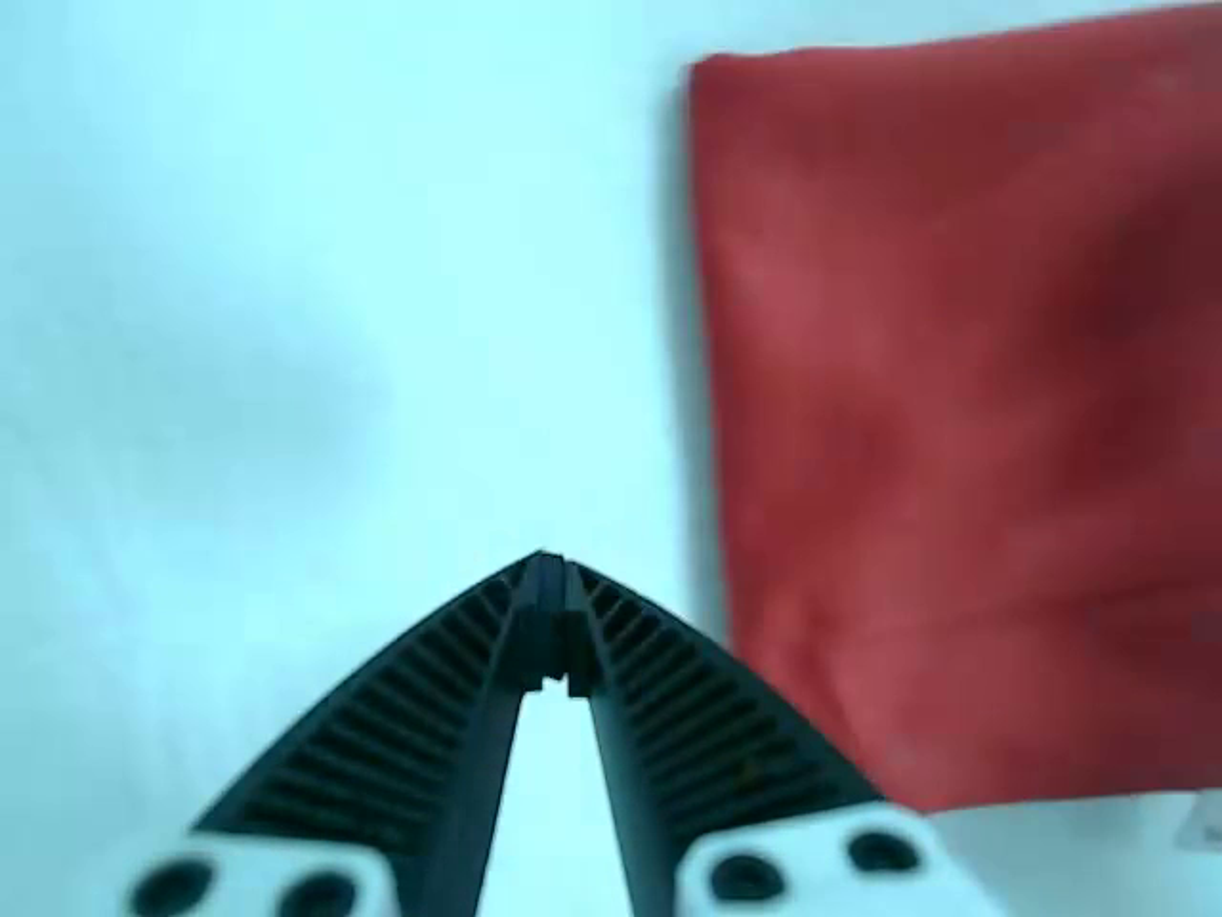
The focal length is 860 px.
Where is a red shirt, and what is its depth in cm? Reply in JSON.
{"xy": [953, 423], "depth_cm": 18.3}
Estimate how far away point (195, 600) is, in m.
0.196
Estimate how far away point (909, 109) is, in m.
0.172
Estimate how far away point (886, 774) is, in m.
0.197
